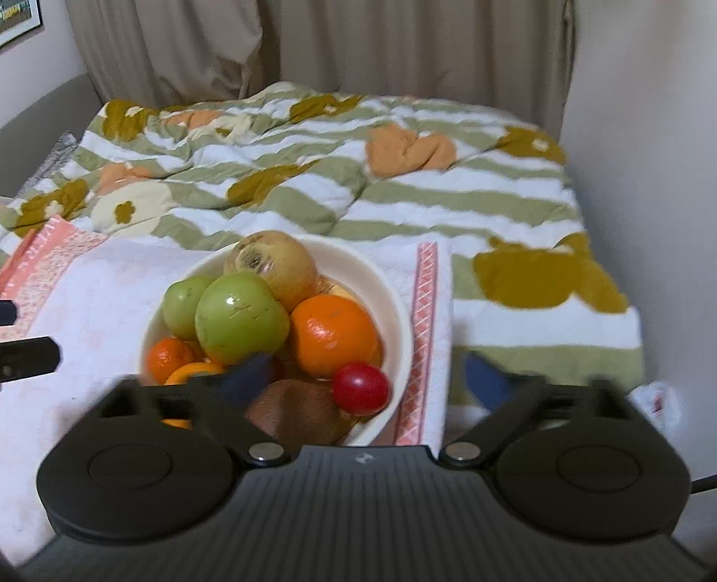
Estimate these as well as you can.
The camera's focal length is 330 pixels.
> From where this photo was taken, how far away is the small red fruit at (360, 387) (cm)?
17.3 cm
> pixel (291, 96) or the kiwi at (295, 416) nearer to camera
The kiwi at (295, 416)
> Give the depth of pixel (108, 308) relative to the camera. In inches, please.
10.8 in
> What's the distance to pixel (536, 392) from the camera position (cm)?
7.7 cm
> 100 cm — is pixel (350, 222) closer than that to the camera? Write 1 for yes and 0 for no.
1
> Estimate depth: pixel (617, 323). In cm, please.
31.9 cm
